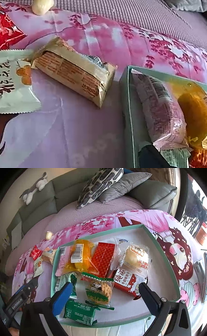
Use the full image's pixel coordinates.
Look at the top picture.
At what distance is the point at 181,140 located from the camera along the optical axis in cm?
18.3

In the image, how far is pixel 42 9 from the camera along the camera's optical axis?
0.30m

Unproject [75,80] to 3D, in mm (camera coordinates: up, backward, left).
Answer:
(4, -209, 31)

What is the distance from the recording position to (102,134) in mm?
197

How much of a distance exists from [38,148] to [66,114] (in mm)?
49

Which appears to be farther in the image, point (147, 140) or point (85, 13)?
point (85, 13)

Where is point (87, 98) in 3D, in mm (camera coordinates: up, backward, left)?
(-16, -212, 18)

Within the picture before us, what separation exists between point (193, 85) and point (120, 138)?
11.5 cm

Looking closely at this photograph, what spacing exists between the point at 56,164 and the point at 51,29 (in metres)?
0.21

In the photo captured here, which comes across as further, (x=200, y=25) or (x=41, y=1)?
(x=200, y=25)

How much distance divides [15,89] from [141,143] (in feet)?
0.46

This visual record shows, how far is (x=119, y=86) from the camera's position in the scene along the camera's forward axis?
247mm

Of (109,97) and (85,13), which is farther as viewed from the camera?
(85,13)

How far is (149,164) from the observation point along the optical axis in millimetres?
101

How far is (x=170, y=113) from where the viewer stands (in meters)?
0.18

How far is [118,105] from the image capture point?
0.746 feet

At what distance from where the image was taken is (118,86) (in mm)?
247
